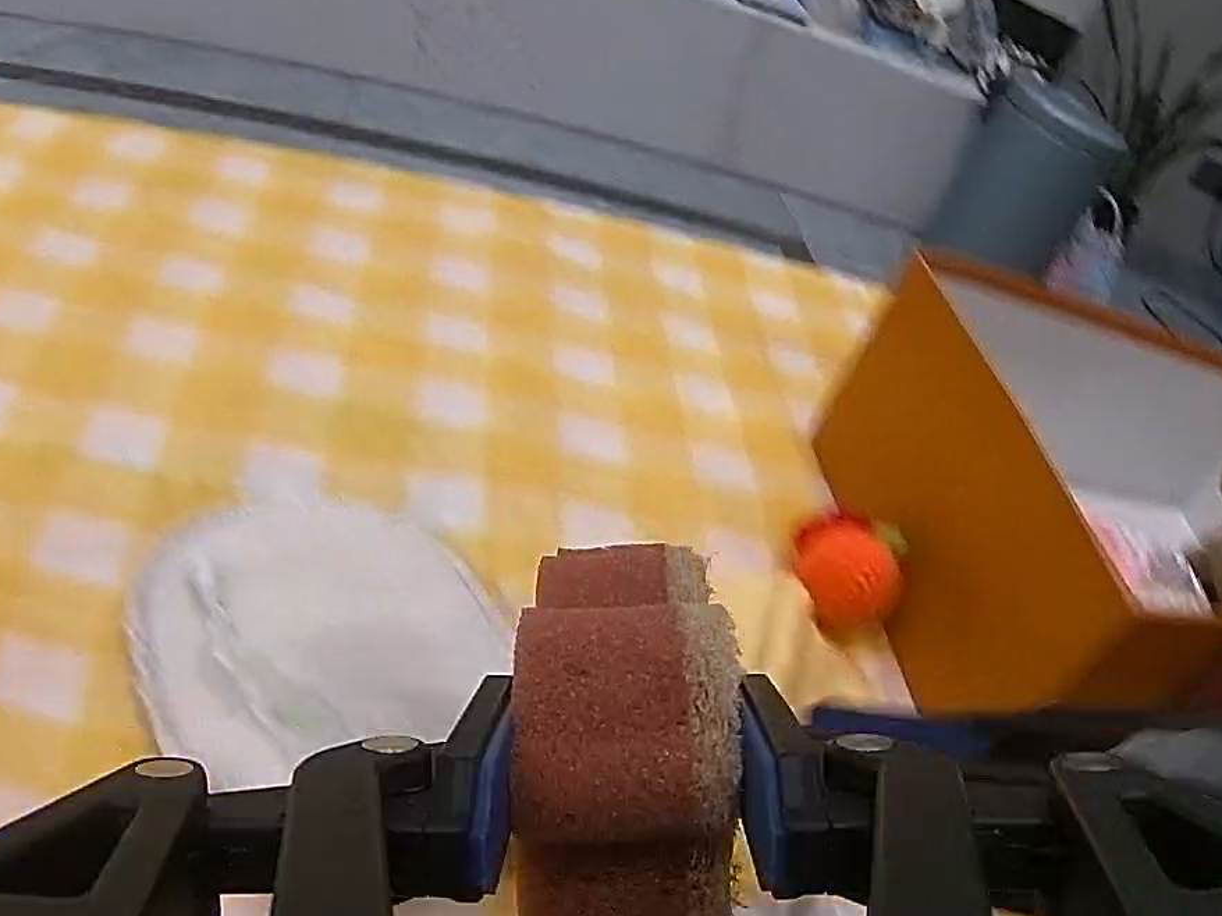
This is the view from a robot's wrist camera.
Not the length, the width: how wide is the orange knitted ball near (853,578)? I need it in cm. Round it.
roughly 4 centimetres
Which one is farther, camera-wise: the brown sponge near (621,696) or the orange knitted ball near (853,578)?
The orange knitted ball is further away.
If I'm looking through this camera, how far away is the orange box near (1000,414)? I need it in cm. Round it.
About 39 centimetres.
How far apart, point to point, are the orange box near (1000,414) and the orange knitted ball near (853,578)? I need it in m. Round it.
They're about 0.09 metres apart.
